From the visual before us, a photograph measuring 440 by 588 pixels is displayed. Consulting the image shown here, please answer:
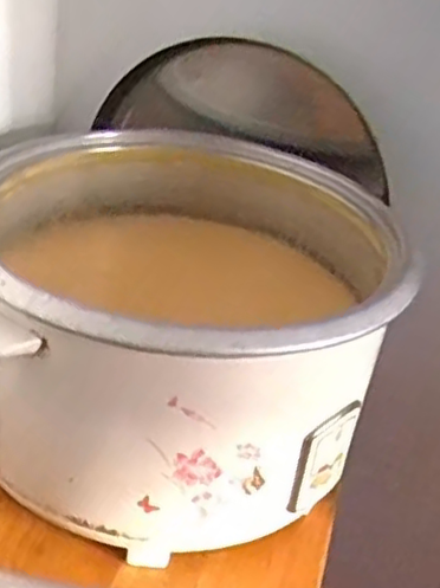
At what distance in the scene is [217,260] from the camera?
888 mm

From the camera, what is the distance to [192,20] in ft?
2.869

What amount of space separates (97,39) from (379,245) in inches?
17.67

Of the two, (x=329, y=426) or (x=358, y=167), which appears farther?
(x=358, y=167)

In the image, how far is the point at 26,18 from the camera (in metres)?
0.918

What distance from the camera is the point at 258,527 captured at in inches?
27.09

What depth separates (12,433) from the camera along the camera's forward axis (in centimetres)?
63.4

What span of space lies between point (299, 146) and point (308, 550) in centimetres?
50.2

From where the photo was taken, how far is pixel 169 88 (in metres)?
1.009

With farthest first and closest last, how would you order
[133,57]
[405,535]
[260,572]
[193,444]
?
[405,535] → [133,57] → [260,572] → [193,444]

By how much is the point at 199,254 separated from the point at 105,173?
142mm

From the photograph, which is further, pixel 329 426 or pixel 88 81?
pixel 88 81

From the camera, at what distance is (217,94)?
3.202 feet

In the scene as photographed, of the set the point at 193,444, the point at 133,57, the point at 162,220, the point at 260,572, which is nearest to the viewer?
the point at 193,444

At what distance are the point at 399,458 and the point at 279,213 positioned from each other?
0.419 m

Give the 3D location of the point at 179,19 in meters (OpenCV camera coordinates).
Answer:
(-0.047, -0.316, 0.884)

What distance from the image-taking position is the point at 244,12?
0.808 meters

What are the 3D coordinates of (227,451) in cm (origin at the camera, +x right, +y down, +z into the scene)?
(0.6, 12.4, 60.9)

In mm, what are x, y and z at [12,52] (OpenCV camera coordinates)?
(-255, -297, 929)

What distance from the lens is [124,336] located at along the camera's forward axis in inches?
21.37

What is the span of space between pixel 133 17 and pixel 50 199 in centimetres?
25.1

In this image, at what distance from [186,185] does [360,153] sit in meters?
0.217
